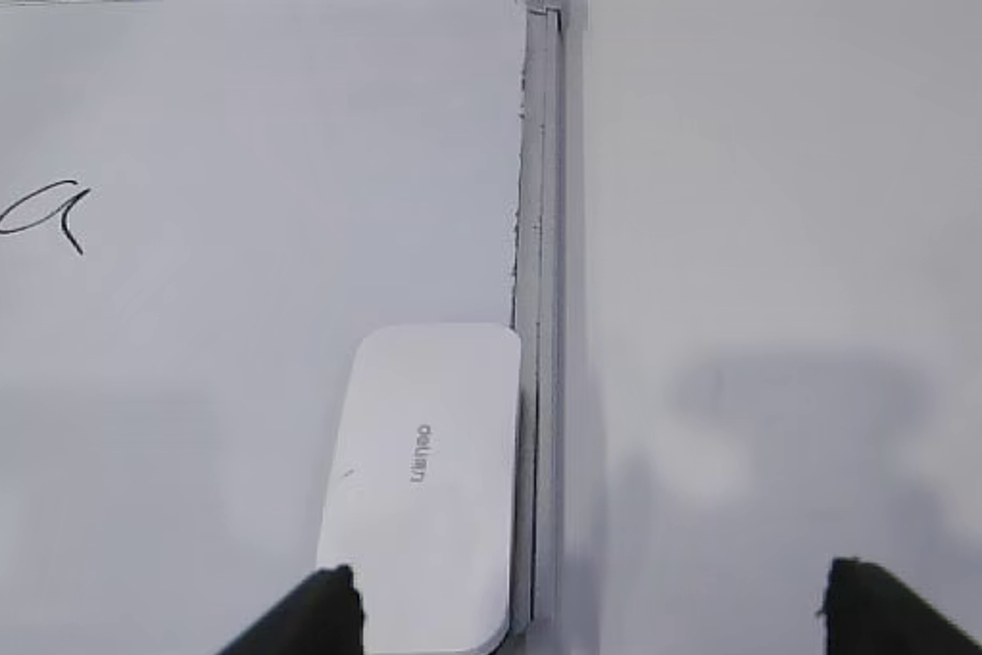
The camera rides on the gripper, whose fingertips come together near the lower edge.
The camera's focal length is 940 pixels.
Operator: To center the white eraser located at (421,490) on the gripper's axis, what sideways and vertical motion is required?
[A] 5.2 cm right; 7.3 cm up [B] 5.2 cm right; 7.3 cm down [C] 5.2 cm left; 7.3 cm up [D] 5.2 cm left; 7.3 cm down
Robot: [D]
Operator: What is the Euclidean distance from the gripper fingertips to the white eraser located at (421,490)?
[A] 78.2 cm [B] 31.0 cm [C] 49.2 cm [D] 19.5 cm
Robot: [D]
